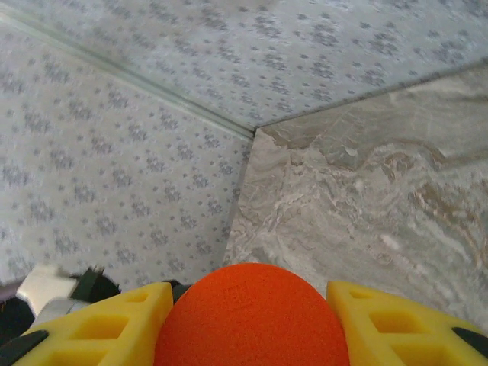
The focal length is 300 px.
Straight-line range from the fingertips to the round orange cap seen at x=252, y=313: 1.8 cm.
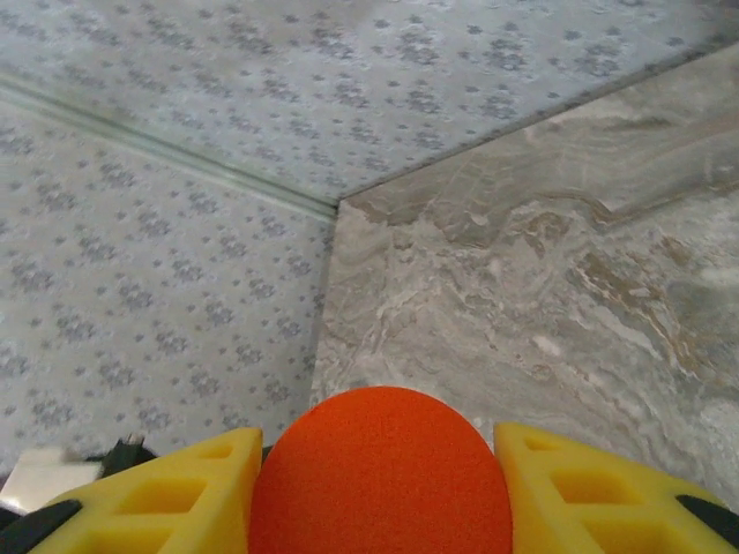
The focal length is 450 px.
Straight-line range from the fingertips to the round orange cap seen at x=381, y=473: 1.3 cm.
